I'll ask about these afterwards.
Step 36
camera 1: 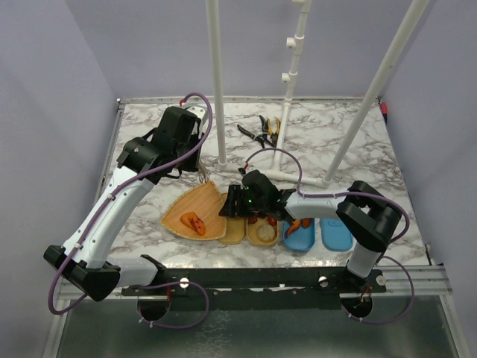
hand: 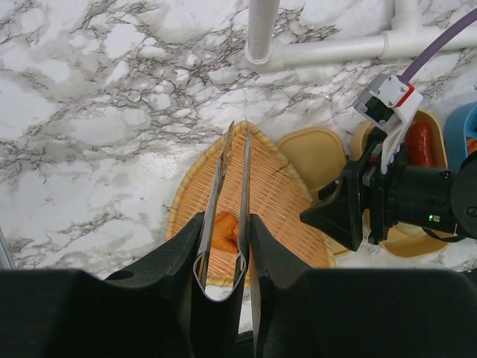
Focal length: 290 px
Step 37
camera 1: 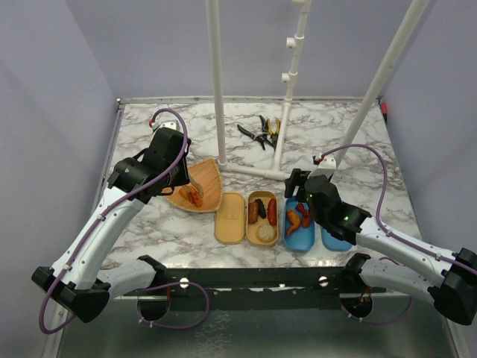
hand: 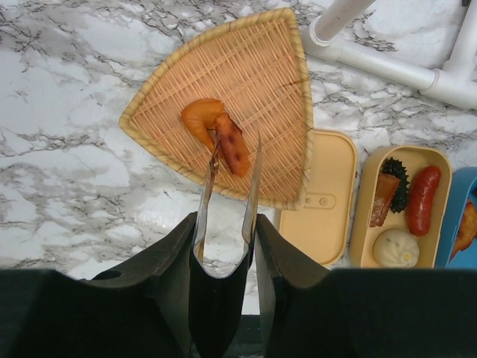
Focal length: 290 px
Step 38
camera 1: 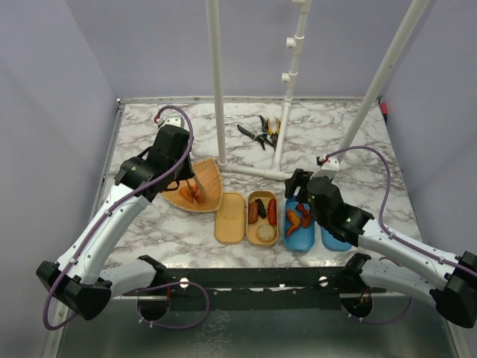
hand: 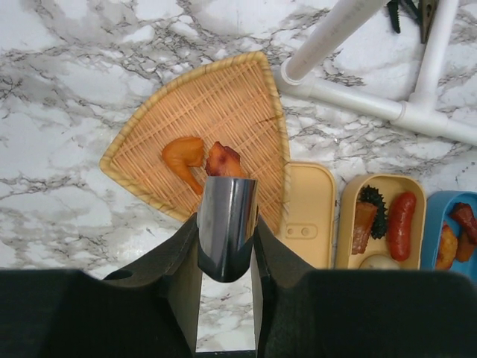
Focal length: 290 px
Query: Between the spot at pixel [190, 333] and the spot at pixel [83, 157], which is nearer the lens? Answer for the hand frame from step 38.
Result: spot at pixel [190, 333]
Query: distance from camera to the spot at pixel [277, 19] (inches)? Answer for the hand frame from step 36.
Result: 15
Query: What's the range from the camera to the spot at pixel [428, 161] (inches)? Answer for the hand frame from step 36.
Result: 15
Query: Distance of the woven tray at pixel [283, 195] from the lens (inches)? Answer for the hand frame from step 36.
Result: 16
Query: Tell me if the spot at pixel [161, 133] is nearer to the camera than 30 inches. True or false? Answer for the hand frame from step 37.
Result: true
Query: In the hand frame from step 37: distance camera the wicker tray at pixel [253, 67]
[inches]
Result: 14
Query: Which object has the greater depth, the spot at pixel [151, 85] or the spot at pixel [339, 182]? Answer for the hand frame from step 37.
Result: spot at pixel [339, 182]
